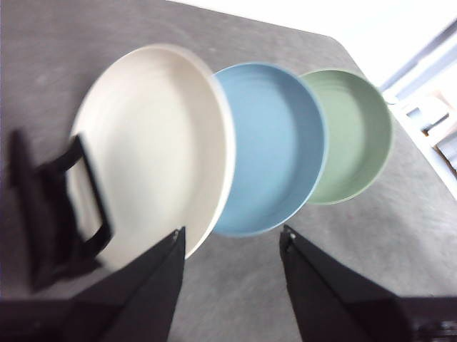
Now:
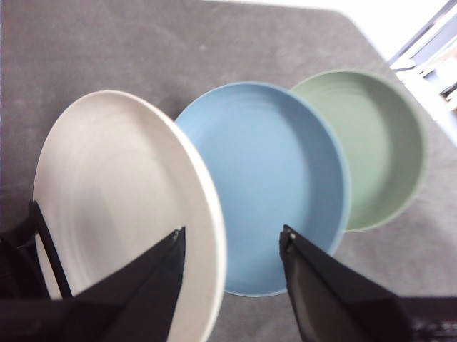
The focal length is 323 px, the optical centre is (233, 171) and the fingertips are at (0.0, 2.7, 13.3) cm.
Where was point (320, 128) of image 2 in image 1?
[312, 106]
